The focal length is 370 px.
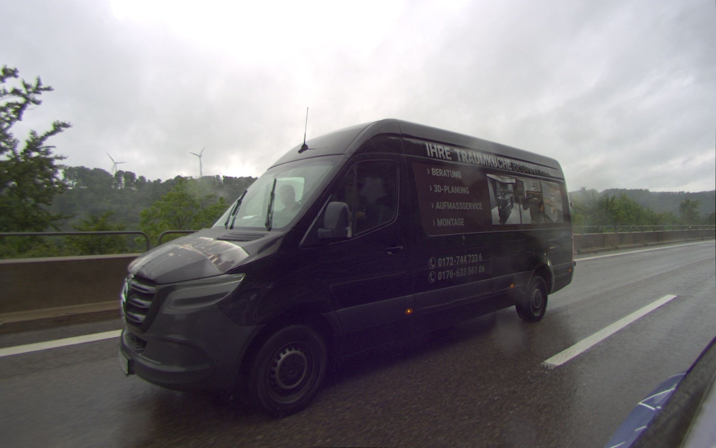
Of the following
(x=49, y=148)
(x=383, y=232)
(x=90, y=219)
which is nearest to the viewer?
(x=383, y=232)

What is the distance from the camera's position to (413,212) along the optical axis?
12.9 feet

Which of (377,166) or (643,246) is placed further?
(643,246)

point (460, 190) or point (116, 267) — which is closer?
point (460, 190)

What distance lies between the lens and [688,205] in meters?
57.5

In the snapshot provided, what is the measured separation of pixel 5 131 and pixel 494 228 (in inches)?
628

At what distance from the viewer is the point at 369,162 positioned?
3.49 metres

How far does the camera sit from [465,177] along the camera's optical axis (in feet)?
14.8

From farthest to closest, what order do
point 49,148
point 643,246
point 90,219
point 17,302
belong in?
point 643,246 > point 49,148 > point 90,219 > point 17,302

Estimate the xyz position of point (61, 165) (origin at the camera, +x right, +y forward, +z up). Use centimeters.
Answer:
(-1273, 1617, 228)

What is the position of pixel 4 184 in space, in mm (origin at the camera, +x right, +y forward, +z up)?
(-13288, 14091, 1292)

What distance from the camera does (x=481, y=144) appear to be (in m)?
4.79

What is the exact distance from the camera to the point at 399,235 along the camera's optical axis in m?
3.51

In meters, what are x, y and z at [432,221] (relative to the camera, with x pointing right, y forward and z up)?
(0.85, 4.00, -0.02)

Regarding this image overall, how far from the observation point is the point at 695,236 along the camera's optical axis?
3181cm

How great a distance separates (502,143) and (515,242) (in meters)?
1.32

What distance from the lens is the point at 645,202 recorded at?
41.2 metres

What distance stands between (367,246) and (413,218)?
81 cm

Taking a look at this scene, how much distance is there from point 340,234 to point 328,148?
4.69 ft

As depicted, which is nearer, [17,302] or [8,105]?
[17,302]

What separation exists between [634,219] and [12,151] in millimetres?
50880

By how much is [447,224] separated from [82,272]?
18.4ft

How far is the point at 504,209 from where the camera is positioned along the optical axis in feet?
16.4
